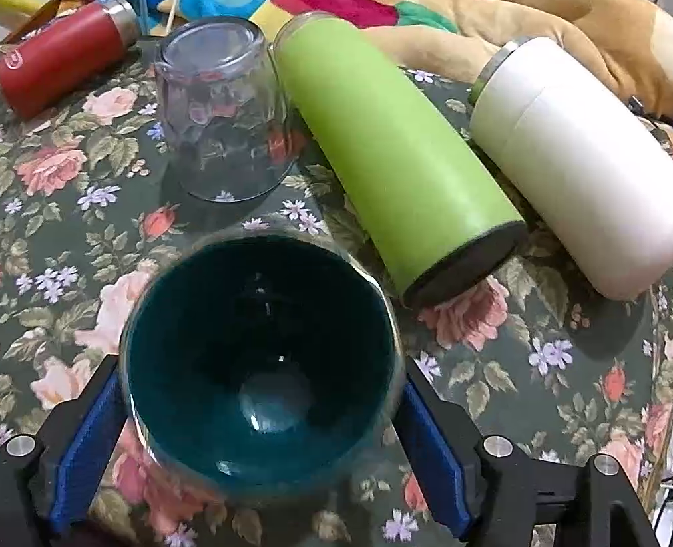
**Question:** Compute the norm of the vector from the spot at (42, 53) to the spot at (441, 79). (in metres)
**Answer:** Estimated: 0.299 metres.

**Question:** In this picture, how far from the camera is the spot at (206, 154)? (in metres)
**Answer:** The depth is 0.187 metres.

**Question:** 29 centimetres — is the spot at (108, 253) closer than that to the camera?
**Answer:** Yes.

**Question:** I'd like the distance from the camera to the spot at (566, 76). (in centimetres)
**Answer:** It's about 16.6 centimetres away.

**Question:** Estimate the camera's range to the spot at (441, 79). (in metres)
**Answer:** Estimated at 0.274 metres.

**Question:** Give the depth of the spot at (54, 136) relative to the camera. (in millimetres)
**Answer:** Around 238 millimetres.

